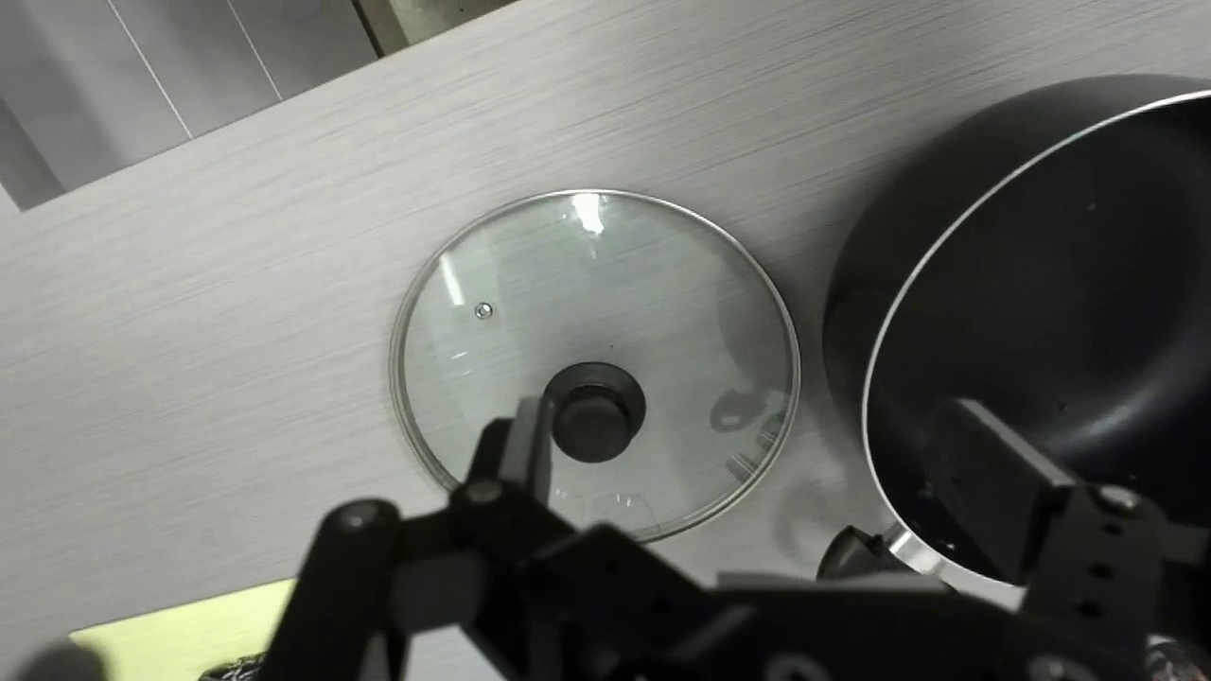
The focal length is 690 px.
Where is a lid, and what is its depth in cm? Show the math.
Pixel: (605, 293)
Opposite edges: (401, 304), (794, 407)
Size in pixels = √((794 − 401)² + (407 − 304)²) = 406 px
Real size ≈ 24.4 cm
Depth = focal length × real size / size in pixels = 690 × 24.4 / 406 = 41.5 cm
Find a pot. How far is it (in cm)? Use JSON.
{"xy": [1060, 275], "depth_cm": 38.9}
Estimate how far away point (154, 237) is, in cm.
39.5
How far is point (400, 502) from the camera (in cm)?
47.4
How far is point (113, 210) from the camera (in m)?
0.389
